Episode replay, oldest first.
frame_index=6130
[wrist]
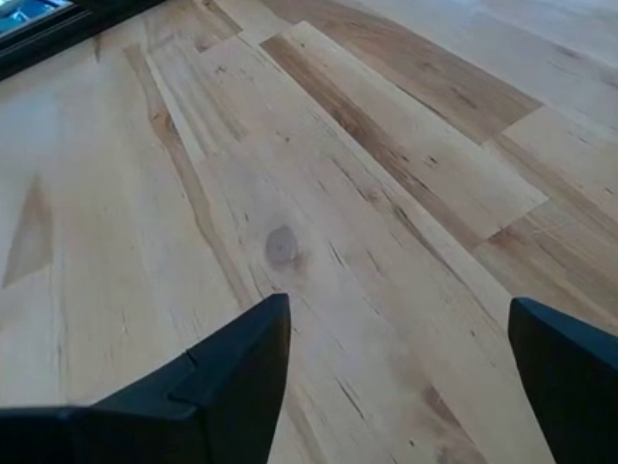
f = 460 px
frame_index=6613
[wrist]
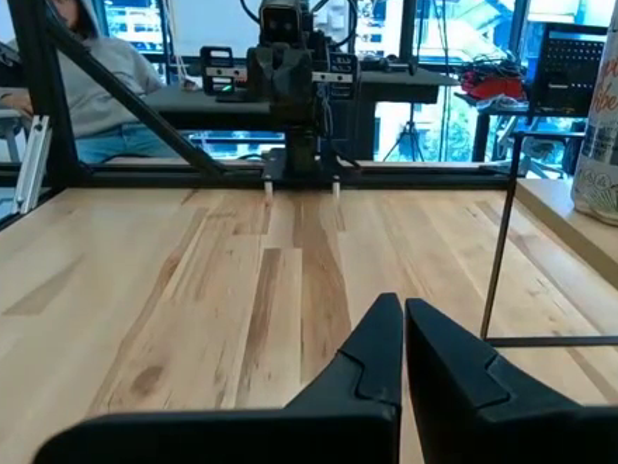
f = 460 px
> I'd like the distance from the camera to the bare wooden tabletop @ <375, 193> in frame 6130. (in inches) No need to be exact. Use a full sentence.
The distance between the lens and the bare wooden tabletop @ <375, 193> in frame 6130 is 9 inches.
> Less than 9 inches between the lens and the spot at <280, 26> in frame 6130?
nope
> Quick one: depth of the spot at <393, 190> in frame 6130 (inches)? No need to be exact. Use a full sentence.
The spot at <393, 190> in frame 6130 sits 9 inches from the camera.
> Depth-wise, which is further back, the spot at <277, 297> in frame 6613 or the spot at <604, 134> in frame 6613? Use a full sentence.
Of the spot at <277, 297> in frame 6613 and the spot at <604, 134> in frame 6613, the camera is farther from the spot at <277, 297> in frame 6613.
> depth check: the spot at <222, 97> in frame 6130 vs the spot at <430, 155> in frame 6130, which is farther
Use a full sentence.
Out of the spot at <222, 97> in frame 6130 and the spot at <430, 155> in frame 6130, the one further from the camera is the spot at <222, 97> in frame 6130.
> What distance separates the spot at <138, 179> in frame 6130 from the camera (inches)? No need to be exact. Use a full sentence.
The range from the camera to the spot at <138, 179> in frame 6130 is 12 inches.
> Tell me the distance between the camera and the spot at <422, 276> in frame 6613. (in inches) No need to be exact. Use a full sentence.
The spot at <422, 276> in frame 6613 appears at a camera distance of 19 inches.
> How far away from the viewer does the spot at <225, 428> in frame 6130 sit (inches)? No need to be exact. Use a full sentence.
Looking through the camera, the spot at <225, 428> in frame 6130 is about 3 inches away.
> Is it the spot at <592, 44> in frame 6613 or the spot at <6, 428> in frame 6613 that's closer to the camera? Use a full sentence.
The nearer to the camera, of the spot at <592, 44> in frame 6613 and the spot at <6, 428> in frame 6613, is the spot at <6, 428> in frame 6613.
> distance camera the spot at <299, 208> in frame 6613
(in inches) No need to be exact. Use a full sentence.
The spot at <299, 208> in frame 6613 sits 26 inches from the camera.
